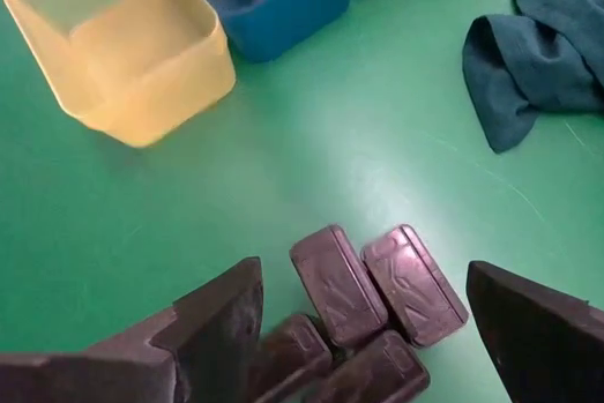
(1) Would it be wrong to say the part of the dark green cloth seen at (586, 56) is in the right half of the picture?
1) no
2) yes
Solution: 1
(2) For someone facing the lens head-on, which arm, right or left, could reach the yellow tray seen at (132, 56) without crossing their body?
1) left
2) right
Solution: 2
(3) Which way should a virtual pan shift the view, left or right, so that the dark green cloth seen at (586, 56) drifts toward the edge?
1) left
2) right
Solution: 1
